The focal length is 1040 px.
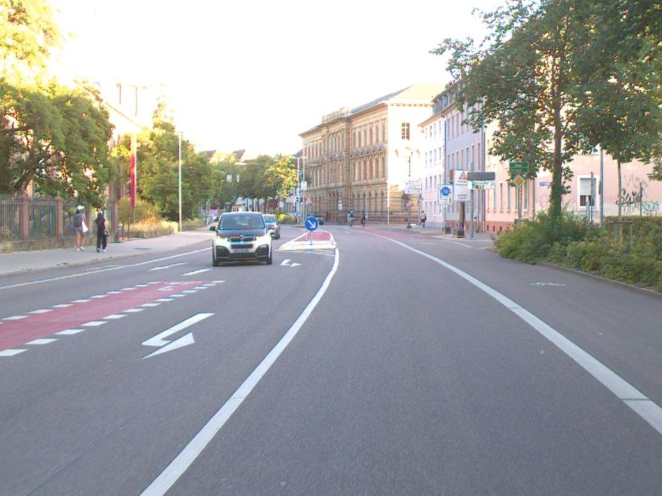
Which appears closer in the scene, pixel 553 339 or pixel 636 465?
pixel 636 465

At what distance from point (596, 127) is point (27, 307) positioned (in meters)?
15.4

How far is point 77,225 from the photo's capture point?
1683 inches

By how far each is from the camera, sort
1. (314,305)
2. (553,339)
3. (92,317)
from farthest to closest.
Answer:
1. (314,305)
2. (92,317)
3. (553,339)

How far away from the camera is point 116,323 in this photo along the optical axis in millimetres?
15077

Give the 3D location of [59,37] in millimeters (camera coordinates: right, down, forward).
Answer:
(-10592, -7903, 41747)

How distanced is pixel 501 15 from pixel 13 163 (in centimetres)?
2871

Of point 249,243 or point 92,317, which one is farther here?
point 249,243

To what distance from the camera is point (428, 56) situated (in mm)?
34039

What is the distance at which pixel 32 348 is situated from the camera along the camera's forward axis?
12.5 m

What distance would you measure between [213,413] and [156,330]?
606 cm

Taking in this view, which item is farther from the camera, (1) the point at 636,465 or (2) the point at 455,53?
(2) the point at 455,53

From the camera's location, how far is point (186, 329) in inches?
555

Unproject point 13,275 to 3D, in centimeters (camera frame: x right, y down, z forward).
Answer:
(-847, 69, 2892)

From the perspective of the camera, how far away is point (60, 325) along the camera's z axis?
14.9 meters

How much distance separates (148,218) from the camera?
230ft

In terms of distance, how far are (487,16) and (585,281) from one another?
1386 cm

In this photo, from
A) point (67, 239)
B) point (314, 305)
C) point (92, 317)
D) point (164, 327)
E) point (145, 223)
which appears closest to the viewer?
point (164, 327)

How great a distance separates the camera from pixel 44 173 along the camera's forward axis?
4838 centimetres

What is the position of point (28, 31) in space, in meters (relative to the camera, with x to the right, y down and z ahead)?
(-12.63, -8.70, 44.74)

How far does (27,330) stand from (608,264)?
15.5m

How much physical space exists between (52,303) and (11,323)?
3.61 m

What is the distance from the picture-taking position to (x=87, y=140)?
156 feet
